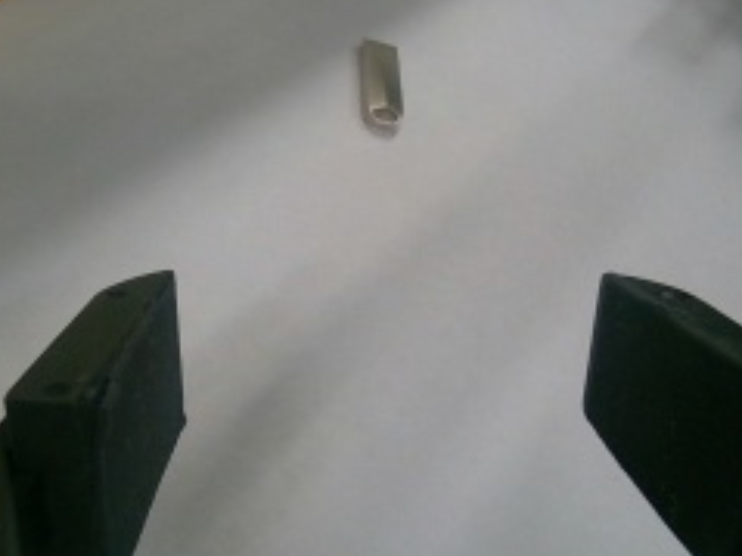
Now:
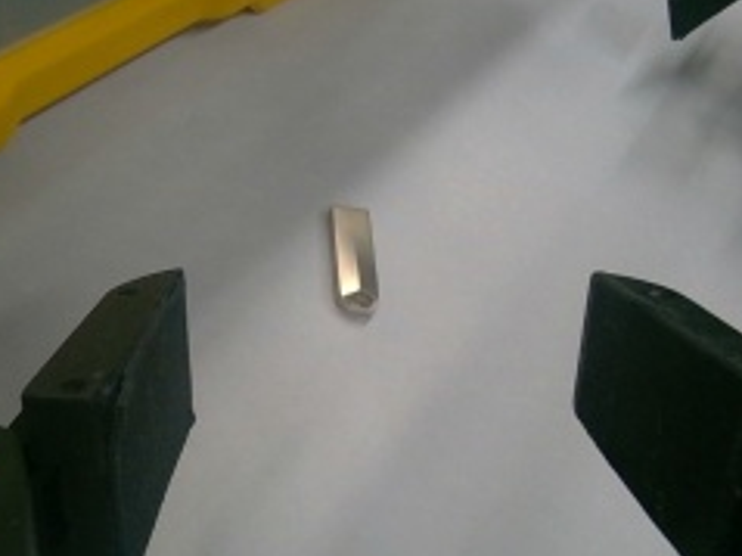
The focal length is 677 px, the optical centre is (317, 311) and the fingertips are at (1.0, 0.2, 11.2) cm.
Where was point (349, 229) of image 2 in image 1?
[379, 59]
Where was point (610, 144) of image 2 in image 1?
[622, 29]
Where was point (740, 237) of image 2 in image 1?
[741, 118]
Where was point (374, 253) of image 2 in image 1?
[400, 81]
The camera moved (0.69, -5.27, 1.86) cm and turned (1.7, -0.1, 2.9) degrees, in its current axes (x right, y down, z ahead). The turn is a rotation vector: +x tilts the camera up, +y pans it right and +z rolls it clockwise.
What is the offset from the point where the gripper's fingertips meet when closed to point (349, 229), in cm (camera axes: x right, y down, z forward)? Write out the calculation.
Match in image 1: (379, 59)
Lens distortion: small
Corrected for the turn = (379, 59) rotated by (-1.7, 0.1, -2.9) degrees = (367, 79)
Disparity in y = 79 − 229 = -150 px
Pixels from centre = 79 − 311 = -232 px
Depth = (focal length × move down − pixels from centre × move ahead) / disparity = (677 × (-5.27) − (-232) × 1.86) / (-150) = (-3567.79 − (-431.52)) / (-150) = -3136.27 / (-150) = 20.9 cm
Right of the camera = (x − centre x) × depth / focal length = (349 − 317) × 20.9 / 677 = 1.0 cm
Down from the camera = (y − centre y) × depth / focal length = (229 − 311) × 20.9 / 677 = -2.5 cm
From the fingertips = (right, down, depth) − fingertips = (1.0, -2.5, 20.9) − (1.0, 0.2, 11.2) = (0.0, -2.7, 9.7) cm
Would closing now pinch that exact spot? no
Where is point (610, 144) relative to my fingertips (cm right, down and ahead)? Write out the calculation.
Match in image 1: (622, 29)
Lens distortion: small
Corrected for the turn = (622, 29) rotated by (-1.7, 0.1, -2.9) degrees = (606, 37)
Disparity in y = 37 − 144 = -107 px
Pixels from centre = 37 − 311 = -274 px
Depth = (focal length × move down − pixels from centre × move ahead) / disparity = (677 × (-5.27) − (-274) × 1.86) / (-107) = (-3567.79 − (-509.64)) / (-107) = -3058.15 / (-107) = 28.6 cm
Right of the camera = (x − centre x) × depth / focal length = (610 − 317) × 28.6 / 677 = 12.4 cm
Down from the camera = (y − centre y) × depth / focal length = (144 − 311) × 28.6 / 677 = -7.1 cm
From the fingertips = (right, down, depth) − fingertips = (12.4, -7.1, 28.6) − (1.0, 0.2, 11.2) = (11.4, -7.3, 17.4) cm
Would closing now pinch that exact spot? no
